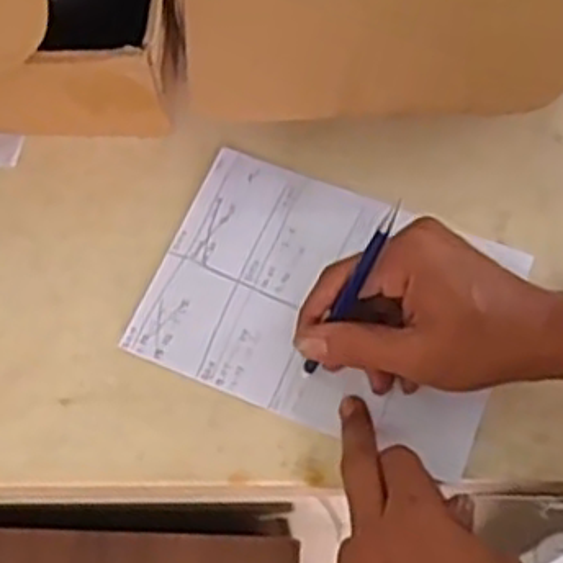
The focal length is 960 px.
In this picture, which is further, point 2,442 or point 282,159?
point 282,159

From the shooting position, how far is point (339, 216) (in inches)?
23.85

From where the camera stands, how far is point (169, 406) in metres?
0.56

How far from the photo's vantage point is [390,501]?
470mm

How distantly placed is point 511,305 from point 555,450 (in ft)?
0.32

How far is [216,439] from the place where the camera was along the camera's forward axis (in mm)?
553

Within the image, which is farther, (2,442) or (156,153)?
(156,153)

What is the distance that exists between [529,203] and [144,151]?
0.25m

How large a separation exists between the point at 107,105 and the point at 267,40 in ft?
0.37

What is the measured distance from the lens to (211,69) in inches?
21.84

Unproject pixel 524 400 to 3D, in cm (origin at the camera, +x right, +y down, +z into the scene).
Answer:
(13.7, 6.6, 55.2)

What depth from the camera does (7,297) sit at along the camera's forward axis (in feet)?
1.94

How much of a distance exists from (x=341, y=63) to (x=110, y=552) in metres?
0.31

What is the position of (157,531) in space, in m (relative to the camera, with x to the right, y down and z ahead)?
(-0.072, 0.143, 0.576)

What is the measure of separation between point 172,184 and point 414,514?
0.27 meters

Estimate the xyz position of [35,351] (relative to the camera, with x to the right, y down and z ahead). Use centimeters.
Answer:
(-14.6, 4.0, 57.7)

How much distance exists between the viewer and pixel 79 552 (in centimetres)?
57.6

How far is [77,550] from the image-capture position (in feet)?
1.89

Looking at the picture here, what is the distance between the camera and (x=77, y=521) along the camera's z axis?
582mm

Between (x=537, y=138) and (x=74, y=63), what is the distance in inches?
11.59
